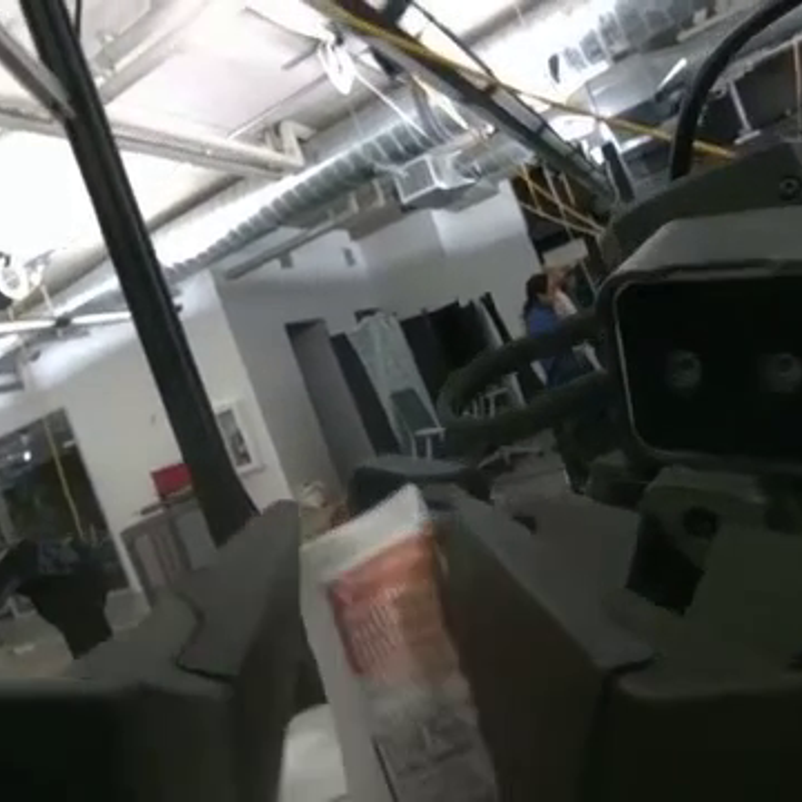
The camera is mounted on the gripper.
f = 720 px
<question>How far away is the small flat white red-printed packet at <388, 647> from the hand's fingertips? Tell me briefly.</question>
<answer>Straight-line range from the fingertips to the small flat white red-printed packet at <388, 647>: 0.7 inches.</answer>
